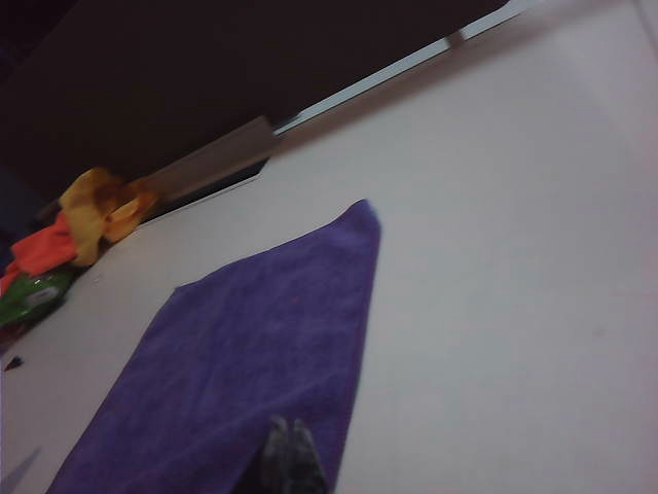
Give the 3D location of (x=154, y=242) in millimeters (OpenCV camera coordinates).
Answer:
(-298, -5, 776)

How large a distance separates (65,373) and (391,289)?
461mm

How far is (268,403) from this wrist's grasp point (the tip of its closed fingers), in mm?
233

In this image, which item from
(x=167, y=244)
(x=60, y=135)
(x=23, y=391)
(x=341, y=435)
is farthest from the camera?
(x=60, y=135)

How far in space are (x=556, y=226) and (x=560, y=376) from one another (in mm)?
105

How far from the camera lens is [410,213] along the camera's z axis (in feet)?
1.293

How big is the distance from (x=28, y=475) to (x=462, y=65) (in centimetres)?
63.9

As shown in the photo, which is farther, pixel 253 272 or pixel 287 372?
pixel 253 272

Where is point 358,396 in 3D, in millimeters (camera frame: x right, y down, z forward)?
(14, 90, 279)

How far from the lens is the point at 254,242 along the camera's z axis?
0.540 m

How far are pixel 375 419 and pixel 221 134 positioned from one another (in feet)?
2.307

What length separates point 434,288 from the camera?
0.310 m

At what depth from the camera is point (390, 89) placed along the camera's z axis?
2.194 feet

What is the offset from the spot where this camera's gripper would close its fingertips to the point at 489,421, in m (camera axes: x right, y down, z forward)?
(0.082, 0.046, 0.126)

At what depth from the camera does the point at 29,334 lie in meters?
0.800

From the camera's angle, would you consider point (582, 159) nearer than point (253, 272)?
Yes

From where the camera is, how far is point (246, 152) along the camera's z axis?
0.827m

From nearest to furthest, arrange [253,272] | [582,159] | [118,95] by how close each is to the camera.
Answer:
[582,159] → [253,272] → [118,95]

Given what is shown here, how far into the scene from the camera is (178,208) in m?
0.860

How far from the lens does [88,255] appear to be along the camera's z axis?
2.956ft

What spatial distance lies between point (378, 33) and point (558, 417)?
0.574 metres

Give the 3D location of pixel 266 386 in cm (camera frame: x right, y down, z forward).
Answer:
(-4.9, 10.1, 33.5)

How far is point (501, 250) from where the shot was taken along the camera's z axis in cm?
30.0

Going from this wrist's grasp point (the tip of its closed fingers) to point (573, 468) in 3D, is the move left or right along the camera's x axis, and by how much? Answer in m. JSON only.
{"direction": "right", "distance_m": 0.104}

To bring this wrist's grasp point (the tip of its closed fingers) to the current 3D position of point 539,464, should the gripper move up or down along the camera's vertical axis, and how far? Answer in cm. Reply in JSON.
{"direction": "down", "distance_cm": 5.4}

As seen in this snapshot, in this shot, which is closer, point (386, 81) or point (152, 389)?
point (152, 389)

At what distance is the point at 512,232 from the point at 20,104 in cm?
101.6
